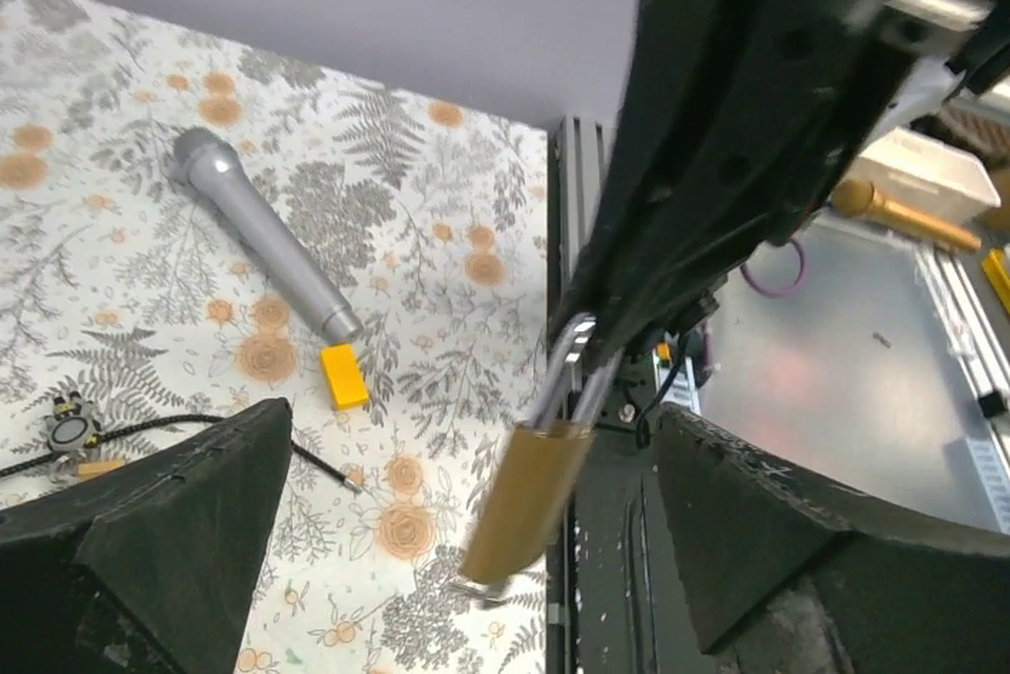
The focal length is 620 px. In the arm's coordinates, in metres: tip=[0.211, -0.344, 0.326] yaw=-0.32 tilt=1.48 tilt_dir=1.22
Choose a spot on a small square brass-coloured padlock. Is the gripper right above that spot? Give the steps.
Small square brass-coloured padlock: at (547, 453)
Going straight down, the gripper lands at: (344, 627)
Gap right in the picture ≈ 0.034 m
Gap up in the picture ≈ 0.009 m
Picture right, in the arm's axes = (cos(yaw), sin(yaw)) = (cos(-0.32), sin(-0.32)) = (0.949, -0.315)
Picture up, in the arm's axes = (-sin(yaw), cos(yaw)) = (0.315, 0.949)
Move = gap right × picture right + gap up × picture up = 0.034 × (0.949, -0.315) + 0.009 × (0.315, 0.949) = (0.035, -0.002) m
Goal = tip + move = (0.211, -0.344) + (0.035, -0.002) = (0.246, -0.346) m
Distance to move = √(0.035² + (-0.002)²) = 0.035 m
Lined up (within 0.02 m)? 0.035 ≥ 0.02, so no
